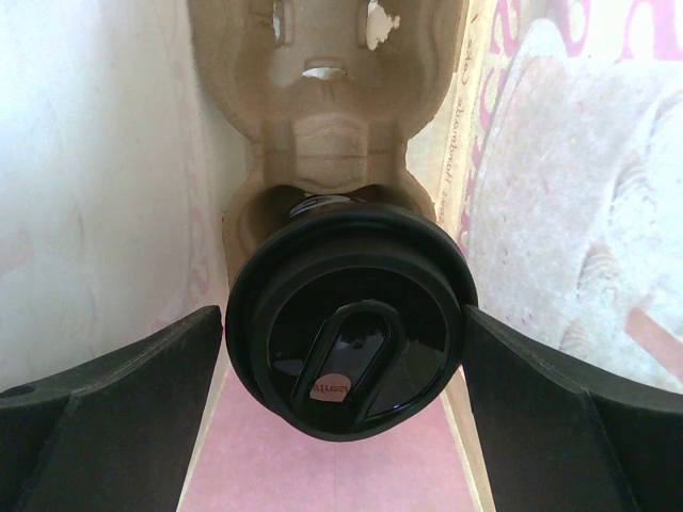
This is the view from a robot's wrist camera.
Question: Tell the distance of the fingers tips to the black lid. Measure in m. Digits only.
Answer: 0.017

